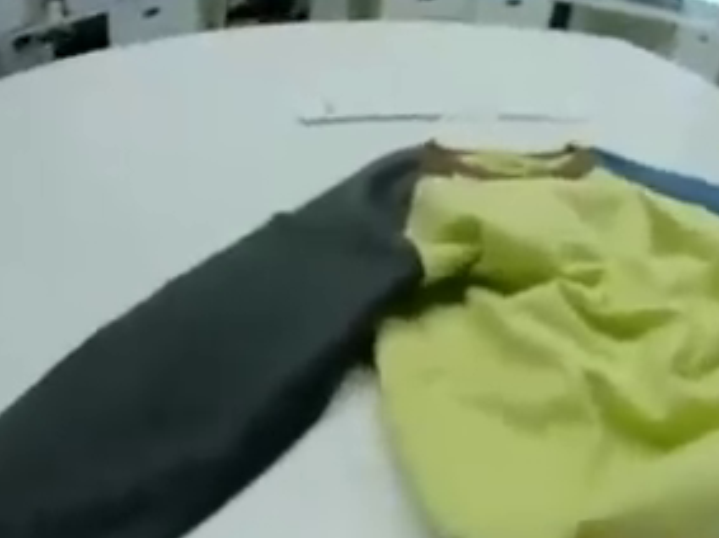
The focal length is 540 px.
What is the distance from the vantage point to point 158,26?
1.993 metres

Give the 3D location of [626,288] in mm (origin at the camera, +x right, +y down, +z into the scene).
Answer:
(121, 7, 226)

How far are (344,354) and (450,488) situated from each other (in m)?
0.074

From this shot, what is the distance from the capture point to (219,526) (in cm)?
16.1

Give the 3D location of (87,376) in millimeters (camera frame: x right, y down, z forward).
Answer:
(-126, 41, 218)

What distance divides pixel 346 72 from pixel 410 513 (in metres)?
0.557

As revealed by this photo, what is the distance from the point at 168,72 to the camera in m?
0.680

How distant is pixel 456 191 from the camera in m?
0.275

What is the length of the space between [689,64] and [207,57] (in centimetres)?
280.1

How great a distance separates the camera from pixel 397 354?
0.218 meters

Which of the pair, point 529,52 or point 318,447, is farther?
point 529,52

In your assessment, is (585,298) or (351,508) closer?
(351,508)

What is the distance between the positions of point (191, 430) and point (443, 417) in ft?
0.312

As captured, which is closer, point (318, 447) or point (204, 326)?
point (318, 447)

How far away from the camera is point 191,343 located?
9.09 inches

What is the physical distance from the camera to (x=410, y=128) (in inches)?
17.97

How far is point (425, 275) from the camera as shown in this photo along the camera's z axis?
23.6 cm

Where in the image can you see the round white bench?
(69, 181)
